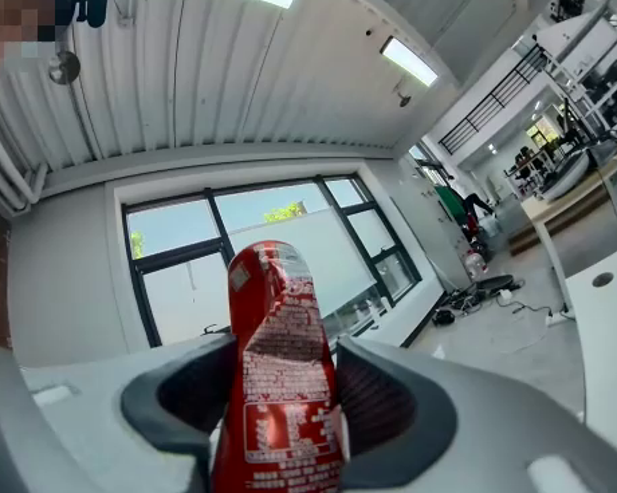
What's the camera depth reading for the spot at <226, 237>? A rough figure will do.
Roughly 1.9 m

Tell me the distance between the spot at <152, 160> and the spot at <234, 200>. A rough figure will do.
Roughly 1.0 m

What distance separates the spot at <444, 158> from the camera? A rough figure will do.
Roughly 6.8 m

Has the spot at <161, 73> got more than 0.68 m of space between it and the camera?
Yes

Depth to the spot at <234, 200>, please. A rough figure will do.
Roughly 2.2 m

